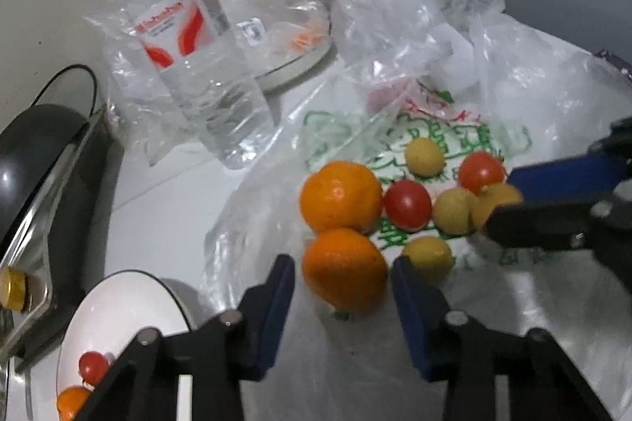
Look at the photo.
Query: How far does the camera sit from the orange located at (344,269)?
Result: That's 11.6 centimeters.
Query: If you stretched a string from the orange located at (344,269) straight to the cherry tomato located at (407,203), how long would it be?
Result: Just about 5.1 centimeters.
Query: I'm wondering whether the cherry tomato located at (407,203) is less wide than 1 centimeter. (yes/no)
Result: No
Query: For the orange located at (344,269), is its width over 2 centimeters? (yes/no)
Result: Yes
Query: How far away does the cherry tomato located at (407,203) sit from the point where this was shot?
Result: 14.6 centimeters.
